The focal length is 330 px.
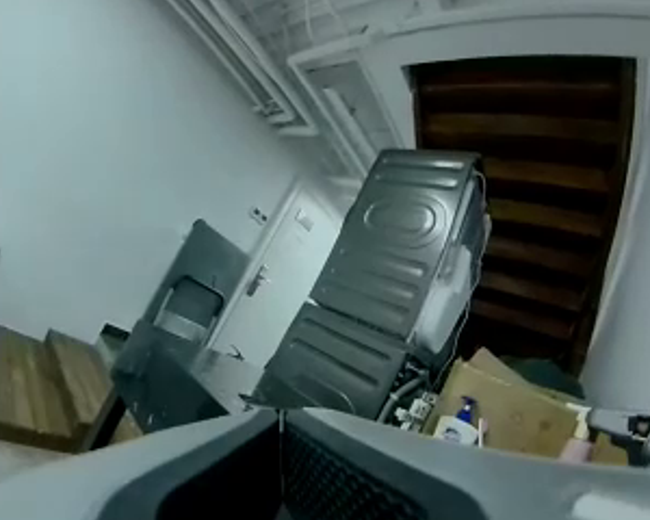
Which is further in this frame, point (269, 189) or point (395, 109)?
point (269, 189)

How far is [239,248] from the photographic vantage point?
2628 mm

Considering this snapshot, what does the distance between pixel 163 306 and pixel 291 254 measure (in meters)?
1.492

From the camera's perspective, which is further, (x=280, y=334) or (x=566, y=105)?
(x=280, y=334)

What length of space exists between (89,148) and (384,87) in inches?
77.86

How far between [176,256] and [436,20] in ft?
7.186

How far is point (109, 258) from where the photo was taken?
6.374 feet

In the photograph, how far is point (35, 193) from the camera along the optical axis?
58.84 inches

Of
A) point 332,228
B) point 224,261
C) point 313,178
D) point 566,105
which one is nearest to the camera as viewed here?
point 566,105

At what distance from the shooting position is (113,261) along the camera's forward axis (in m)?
1.971

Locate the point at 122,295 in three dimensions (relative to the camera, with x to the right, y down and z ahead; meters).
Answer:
(-1.439, 0.267, 2.063)

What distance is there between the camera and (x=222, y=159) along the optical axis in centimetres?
249.7

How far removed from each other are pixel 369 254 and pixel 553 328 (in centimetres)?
185.4

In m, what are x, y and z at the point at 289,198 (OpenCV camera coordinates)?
(-0.346, -0.610, 3.162)

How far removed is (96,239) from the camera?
1.852 meters

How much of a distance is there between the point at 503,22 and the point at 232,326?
2963 millimetres

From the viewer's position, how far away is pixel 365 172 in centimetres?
305.2

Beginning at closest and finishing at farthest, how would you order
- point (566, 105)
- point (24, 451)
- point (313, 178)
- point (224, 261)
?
point (24, 451) < point (566, 105) < point (224, 261) < point (313, 178)

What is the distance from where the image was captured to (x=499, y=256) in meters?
2.280

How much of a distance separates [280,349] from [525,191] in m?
1.809

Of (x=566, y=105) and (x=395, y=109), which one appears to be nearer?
(x=566, y=105)

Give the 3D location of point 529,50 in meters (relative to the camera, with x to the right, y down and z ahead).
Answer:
(1.049, -1.020, 1.354)

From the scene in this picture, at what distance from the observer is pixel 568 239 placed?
194.5cm
